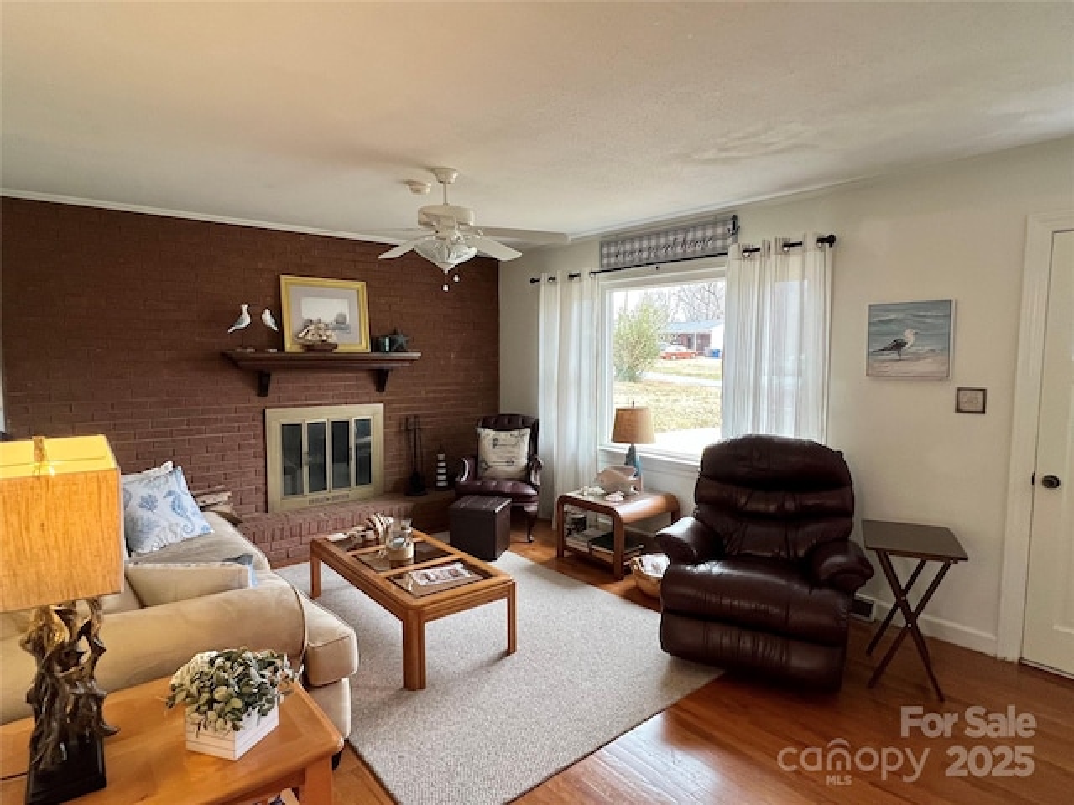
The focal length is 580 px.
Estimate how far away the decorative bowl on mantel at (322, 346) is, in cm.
454.1
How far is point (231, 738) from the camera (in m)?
1.33
